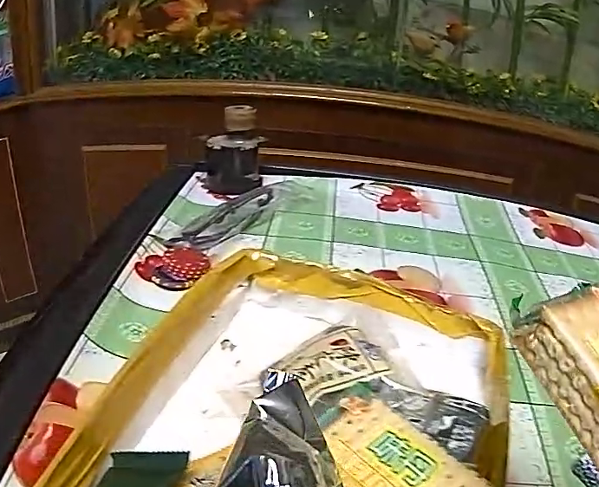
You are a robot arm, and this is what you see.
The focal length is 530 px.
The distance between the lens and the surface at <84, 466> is 8.5 in.
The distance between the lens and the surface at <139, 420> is 10.3 in.
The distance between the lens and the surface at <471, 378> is 12.9 in.
